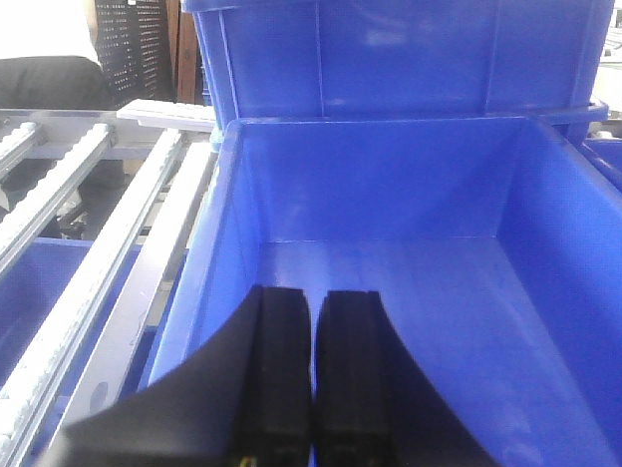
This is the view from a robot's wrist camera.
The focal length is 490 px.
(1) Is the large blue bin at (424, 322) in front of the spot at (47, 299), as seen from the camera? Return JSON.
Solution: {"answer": true}
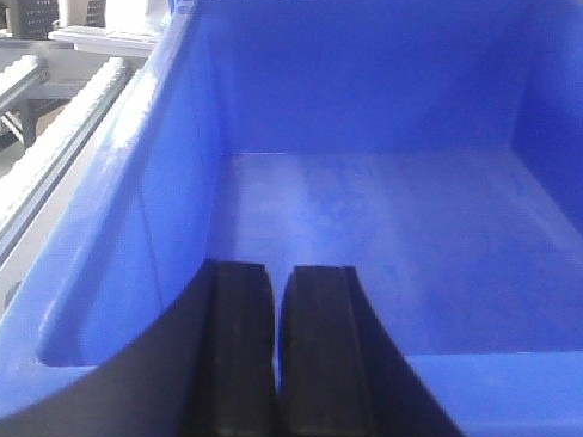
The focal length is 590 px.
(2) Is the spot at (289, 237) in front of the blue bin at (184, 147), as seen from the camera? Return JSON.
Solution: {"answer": false}
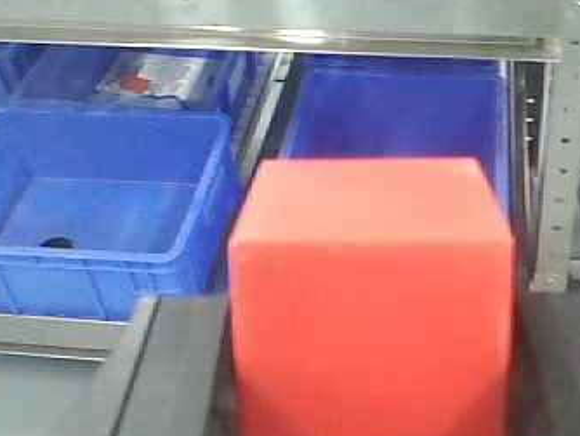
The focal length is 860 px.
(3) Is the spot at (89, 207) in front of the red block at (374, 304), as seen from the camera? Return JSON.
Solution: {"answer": false}
